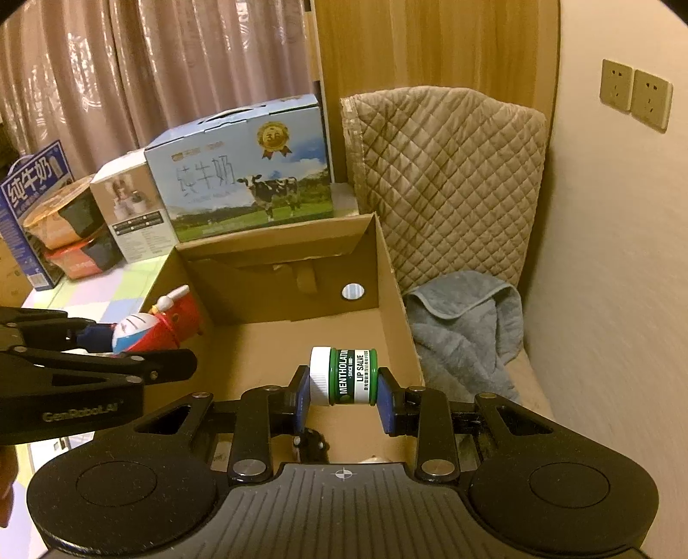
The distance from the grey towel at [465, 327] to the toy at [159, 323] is fifty-eight centimetres.
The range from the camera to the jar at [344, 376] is thirteen centimetres.
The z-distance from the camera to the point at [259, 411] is eight centimetres.
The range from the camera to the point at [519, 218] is sixty-one centimetres.
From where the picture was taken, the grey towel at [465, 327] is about sixty-two centimetres away.
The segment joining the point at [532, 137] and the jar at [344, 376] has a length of sixty-three centimetres.
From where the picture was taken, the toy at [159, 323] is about seventeen centimetres away.
